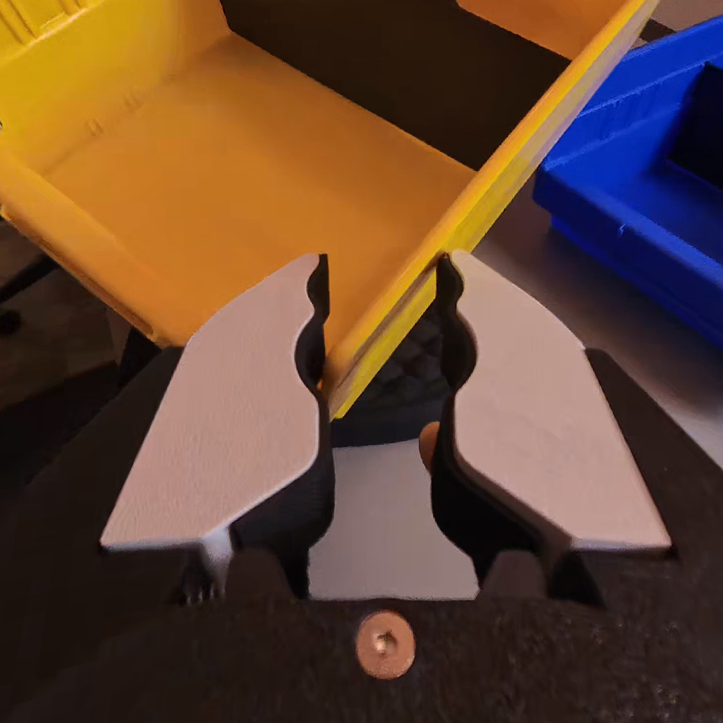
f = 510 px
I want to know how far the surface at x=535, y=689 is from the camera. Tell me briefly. 0.051 m from the camera.
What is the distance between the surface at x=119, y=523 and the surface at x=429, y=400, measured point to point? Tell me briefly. About 0.184 m, straight-line.
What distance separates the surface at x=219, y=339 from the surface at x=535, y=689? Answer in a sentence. My estimate is 0.072 m.
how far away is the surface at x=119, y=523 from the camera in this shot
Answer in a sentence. The camera is 0.070 m from the surface at x=119, y=523.
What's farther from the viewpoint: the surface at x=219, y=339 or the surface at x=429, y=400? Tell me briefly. Probably the surface at x=429, y=400.
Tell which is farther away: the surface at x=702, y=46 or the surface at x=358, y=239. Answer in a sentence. My answer is the surface at x=702, y=46.
